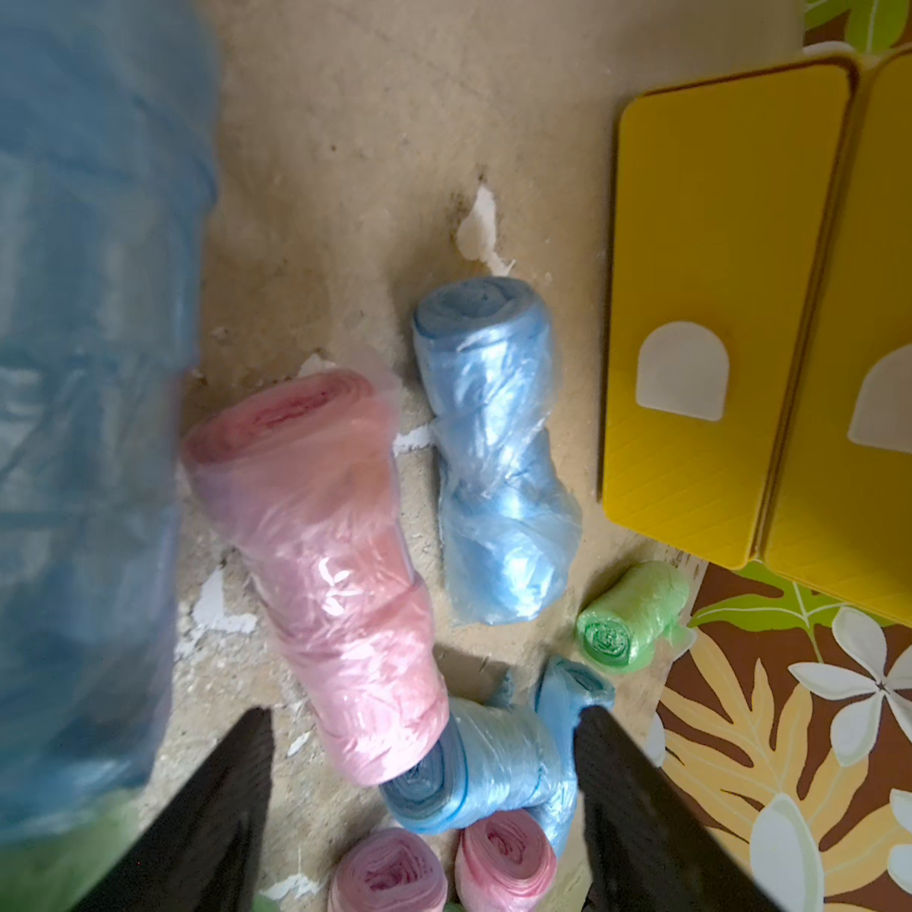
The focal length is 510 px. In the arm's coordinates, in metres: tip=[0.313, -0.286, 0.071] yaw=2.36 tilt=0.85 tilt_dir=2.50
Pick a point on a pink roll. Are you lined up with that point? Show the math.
Pink roll: pixel (331, 553)
Spot straight below the gripper: (340, 663)
Offset right in the image ≈ 0.000 m
Offset up in the image ≈ 0.025 m
Image right, in the arm's axes = (cos(yaw), sin(yaw)) = (cos(2.36), sin(2.36)) = (-0.710, 0.704)
Image up, in the arm's axes = (-sin(yaw), cos(yaw)) = (-0.704, -0.710)
Move = offset right * image right + offset up * image up = 0.000 * (-0.710, 0.704) + 0.025 * (-0.704, -0.710) = (-0.018, -0.018) m
Goal = tip + move = (0.313, -0.286) + (-0.018, -0.018) = (0.295, -0.304) m
Distance to move = sqrt((-0.018)^2 + (-0.018)^2) = 0.025 m
Lined up (within 0.02 m)? 0.025 >= 0.02, so no
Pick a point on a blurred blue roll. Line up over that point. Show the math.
Blurred blue roll: pixel (8, 396)
Spot straight below the gripper: (340, 663)
Offset right in the image ≈ -0.042 m
Offset up in the image ≈ 0.065 m
Image right, in the arm's axes = (cos(yaw), sin(yaw)) = (cos(2.36), sin(2.36)) = (-0.710, 0.704)
Image up, in the arm's axes = (-sin(yaw), cos(yaw)) = (-0.704, -0.710)
Move = offset right * image right + offset up * image up = -0.042 * (-0.710, 0.704) + 0.065 * (-0.704, -0.710) = (-0.016, -0.076) m
Goal = tip + move = (0.313, -0.286) + (-0.016, -0.076) = (0.297, -0.362) m
Distance to move = sqrt((-0.016)^2 + (-0.076)^2) = 0.078 m
Lined up before moving (within 0.02 m)? 0.078 >= 0.02, so no
